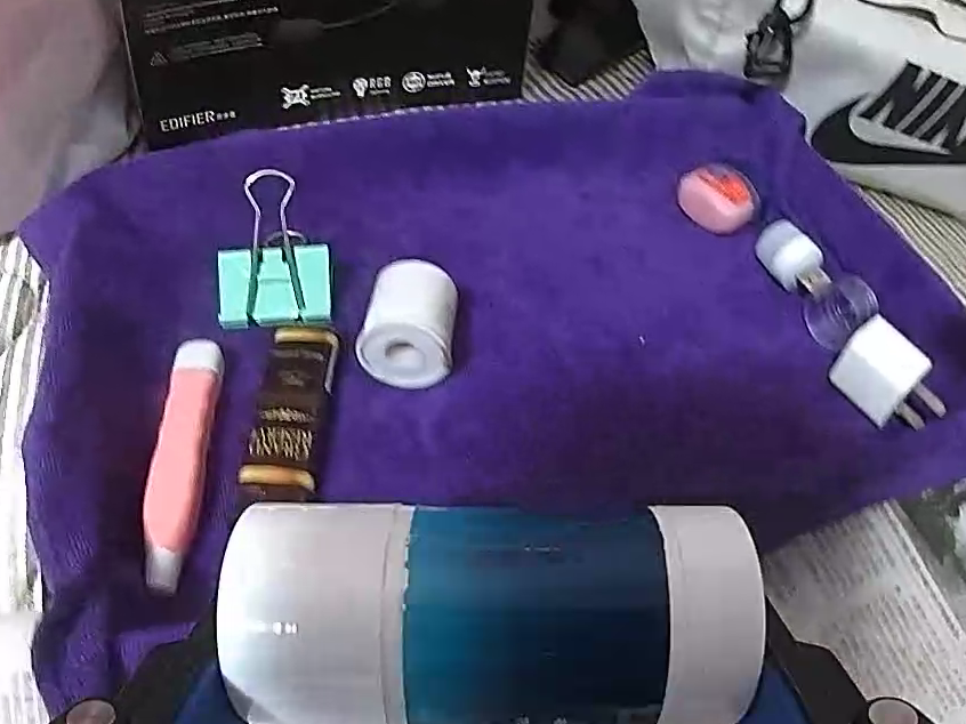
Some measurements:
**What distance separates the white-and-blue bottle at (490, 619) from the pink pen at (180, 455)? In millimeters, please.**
143 mm

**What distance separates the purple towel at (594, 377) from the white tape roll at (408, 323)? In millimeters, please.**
69 mm

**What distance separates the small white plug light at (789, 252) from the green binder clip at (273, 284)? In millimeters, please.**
206 mm

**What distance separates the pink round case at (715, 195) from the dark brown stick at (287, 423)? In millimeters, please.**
208 mm

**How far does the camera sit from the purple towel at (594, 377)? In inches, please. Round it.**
10 in

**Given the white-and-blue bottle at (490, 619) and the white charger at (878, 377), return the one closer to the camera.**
The white-and-blue bottle

